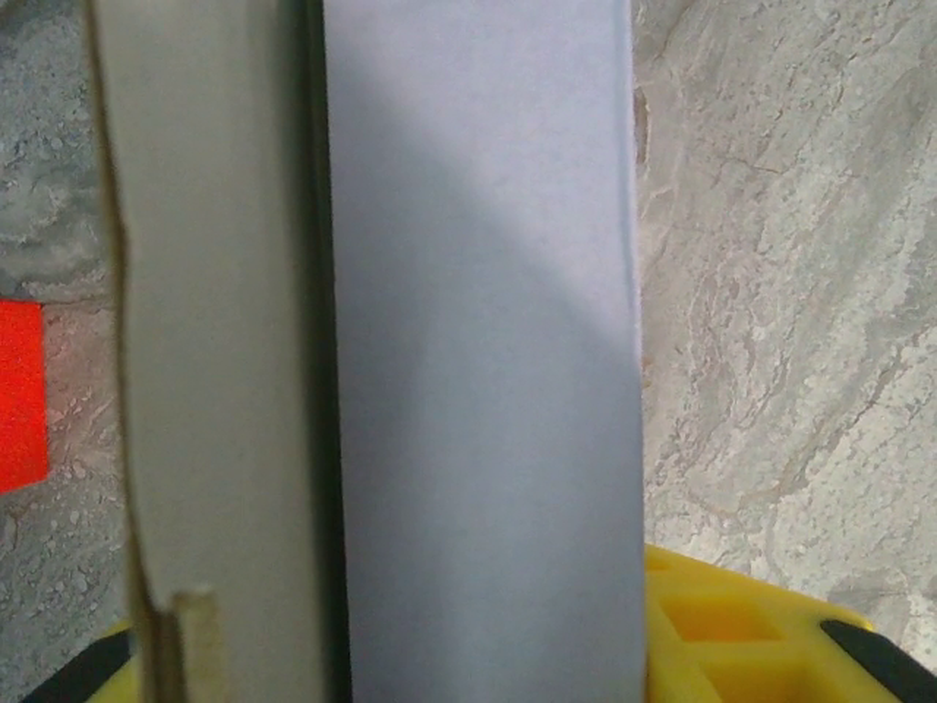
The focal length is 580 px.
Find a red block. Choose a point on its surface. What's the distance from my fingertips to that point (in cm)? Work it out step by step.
Where the fingertips would meet: pixel (483, 568), depth ~ 9.3 cm
Red block: pixel (24, 440), depth ~ 18.3 cm
Forward = object depth - fingertip depth = 18.3 - 9.3 = 9.0 cm
Right of the fingertips ~ -14.7 cm
Down from the fingertips ~ -0.7 cm
Total distance = sqrt(forward**2 + right**2 + down**2) = sqrt(9.0**2 + (-14.7)**2 + (-0.7)**2) = 17.3 cm
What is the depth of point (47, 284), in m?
0.193
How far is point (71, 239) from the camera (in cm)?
19.2
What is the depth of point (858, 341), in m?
0.188
